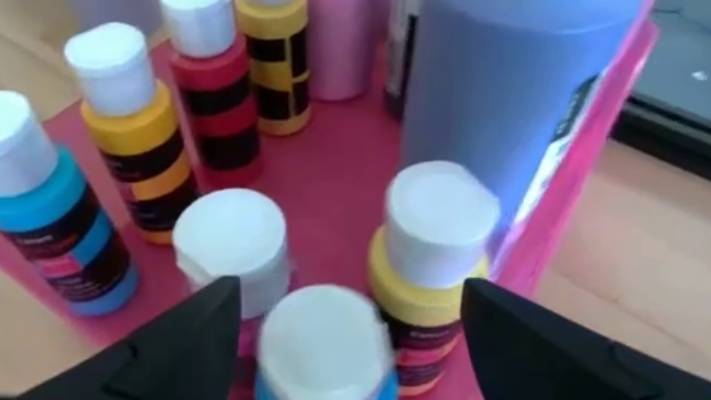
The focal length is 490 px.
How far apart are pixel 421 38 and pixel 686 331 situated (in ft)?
0.576

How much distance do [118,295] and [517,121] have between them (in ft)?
0.558

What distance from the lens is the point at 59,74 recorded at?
0.308m

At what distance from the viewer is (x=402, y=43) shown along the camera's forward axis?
0.251 metres

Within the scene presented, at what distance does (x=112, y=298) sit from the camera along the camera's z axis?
19.8cm

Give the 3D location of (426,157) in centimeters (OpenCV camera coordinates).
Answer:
(2.1, -1.3, 15.3)

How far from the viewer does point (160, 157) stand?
0.617 ft

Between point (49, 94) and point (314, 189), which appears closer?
point (314, 189)

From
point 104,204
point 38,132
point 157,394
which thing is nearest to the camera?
point 157,394

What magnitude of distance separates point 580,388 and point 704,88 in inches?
76.73

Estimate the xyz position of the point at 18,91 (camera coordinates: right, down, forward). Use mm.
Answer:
(-217, -70, 297)

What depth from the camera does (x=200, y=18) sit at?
0.183 m

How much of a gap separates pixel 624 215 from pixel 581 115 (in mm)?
141

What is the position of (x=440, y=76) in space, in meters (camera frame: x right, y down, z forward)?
(0.022, -0.032, 0.131)

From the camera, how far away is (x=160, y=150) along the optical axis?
0.608 ft

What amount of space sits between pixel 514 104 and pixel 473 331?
0.186ft

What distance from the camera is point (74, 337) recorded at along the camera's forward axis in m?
0.199

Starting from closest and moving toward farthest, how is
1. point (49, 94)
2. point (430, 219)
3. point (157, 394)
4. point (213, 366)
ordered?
point (157, 394)
point (213, 366)
point (430, 219)
point (49, 94)

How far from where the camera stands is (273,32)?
0.226 m

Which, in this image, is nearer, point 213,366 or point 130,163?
point 213,366

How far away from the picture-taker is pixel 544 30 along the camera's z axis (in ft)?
0.359

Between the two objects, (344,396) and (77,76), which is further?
(77,76)

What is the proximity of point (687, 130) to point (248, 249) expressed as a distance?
0.824ft
